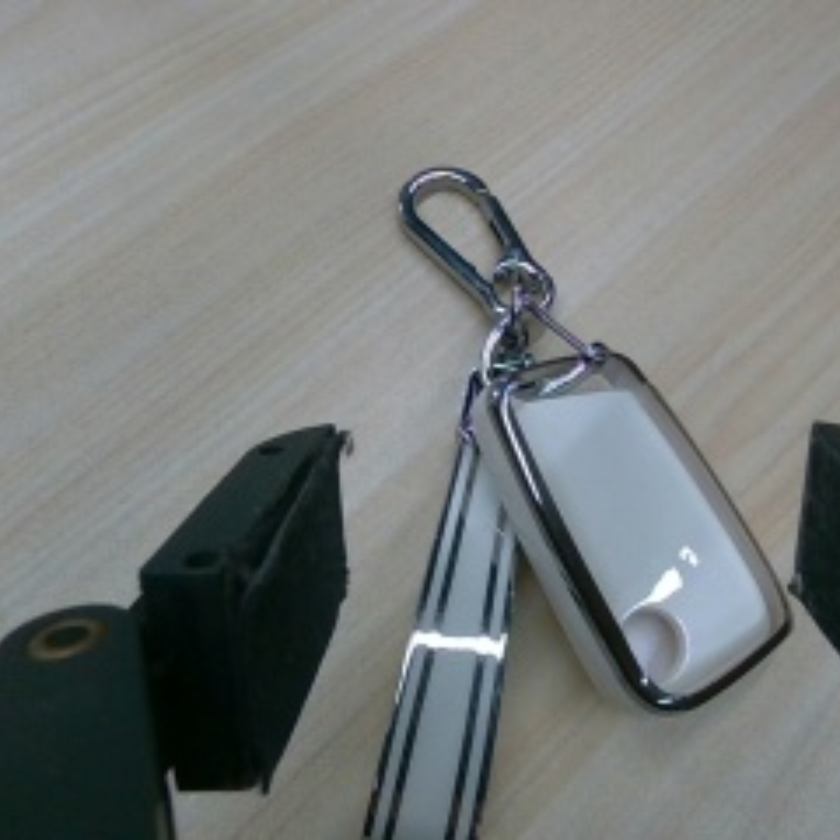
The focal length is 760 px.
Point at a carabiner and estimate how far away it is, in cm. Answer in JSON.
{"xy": [516, 271], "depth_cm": 17.0}
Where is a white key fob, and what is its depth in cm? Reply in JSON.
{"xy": [656, 575], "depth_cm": 13.5}
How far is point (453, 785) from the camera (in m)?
0.129
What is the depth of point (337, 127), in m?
0.183
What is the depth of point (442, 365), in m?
0.163
